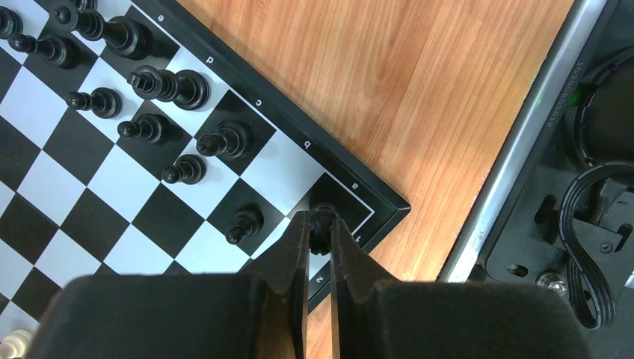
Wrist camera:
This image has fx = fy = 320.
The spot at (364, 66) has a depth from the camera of 17 cm.
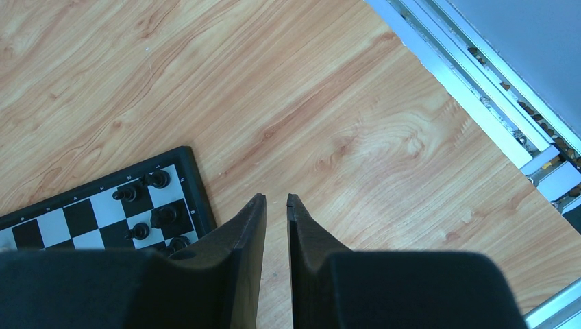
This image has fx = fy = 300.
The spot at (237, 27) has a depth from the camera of 28 cm.
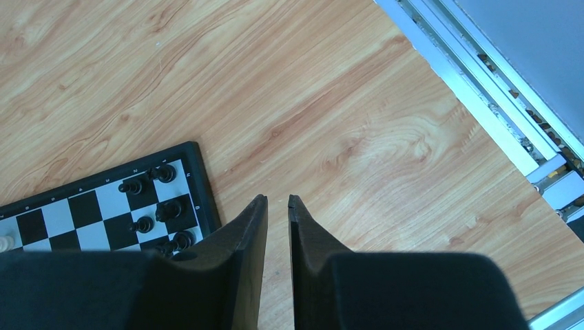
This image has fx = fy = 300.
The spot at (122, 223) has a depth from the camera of 28 cm.
